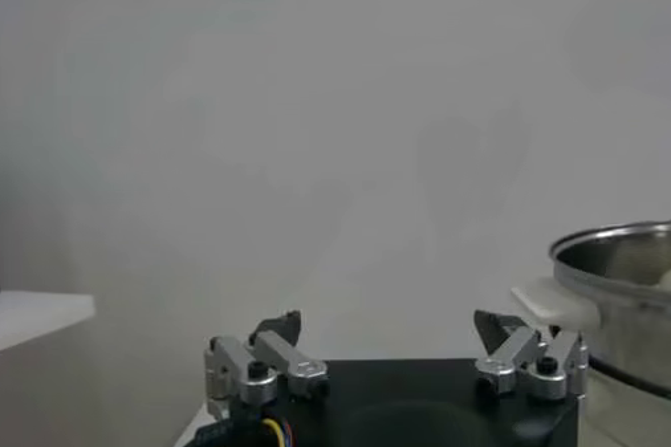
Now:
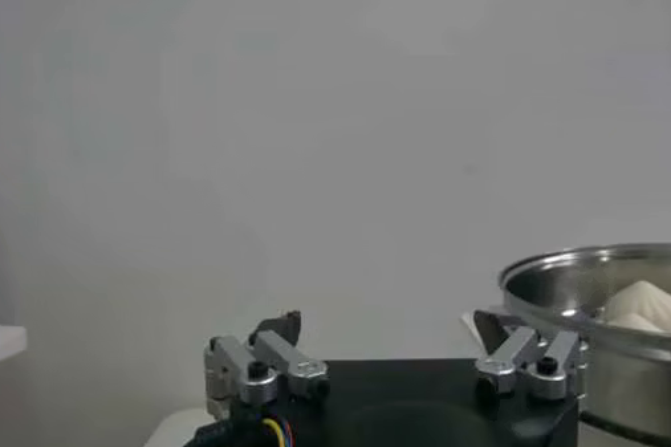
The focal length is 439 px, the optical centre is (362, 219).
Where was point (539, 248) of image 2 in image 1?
[587, 226]
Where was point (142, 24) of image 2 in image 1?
[190, 8]
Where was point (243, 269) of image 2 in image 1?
[288, 247]
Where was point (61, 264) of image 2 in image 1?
[119, 242]
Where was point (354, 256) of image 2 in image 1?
[397, 234]
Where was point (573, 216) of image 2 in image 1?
[624, 193]
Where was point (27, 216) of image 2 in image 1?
[87, 197]
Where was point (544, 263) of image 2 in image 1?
[596, 237]
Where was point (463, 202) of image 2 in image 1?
[508, 178]
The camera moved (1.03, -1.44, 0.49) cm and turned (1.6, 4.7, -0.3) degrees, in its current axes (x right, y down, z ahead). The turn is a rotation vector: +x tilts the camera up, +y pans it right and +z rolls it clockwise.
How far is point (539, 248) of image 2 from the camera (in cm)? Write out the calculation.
Same point in image 1: (587, 226)
Lens distortion: small
Corrected for the turn = (587, 226) rotated by (-1.6, -4.7, 0.3) degrees = (543, 239)
Parallax in y = 239 - 248 = -9 px, too small to triangulate
Estimated depth ≈ 65.6 cm
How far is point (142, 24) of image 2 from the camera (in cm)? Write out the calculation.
Same point in image 1: (190, 8)
Lens distortion: small
Corrected for the turn = (190, 8) rotated by (-1.6, -4.7, 0.3) degrees = (151, 15)
Parallax in x = 151 - 142 = 9 px, too small to triangulate
Estimated depth ≈ 58.7 cm
